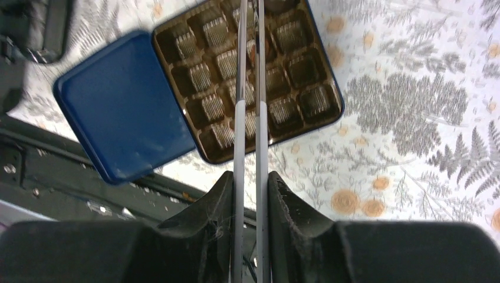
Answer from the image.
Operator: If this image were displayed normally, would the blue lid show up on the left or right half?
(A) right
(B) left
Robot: B
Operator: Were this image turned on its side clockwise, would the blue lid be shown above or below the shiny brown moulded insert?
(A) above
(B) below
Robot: A
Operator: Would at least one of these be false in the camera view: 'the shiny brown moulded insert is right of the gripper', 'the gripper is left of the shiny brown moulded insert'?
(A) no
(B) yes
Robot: B
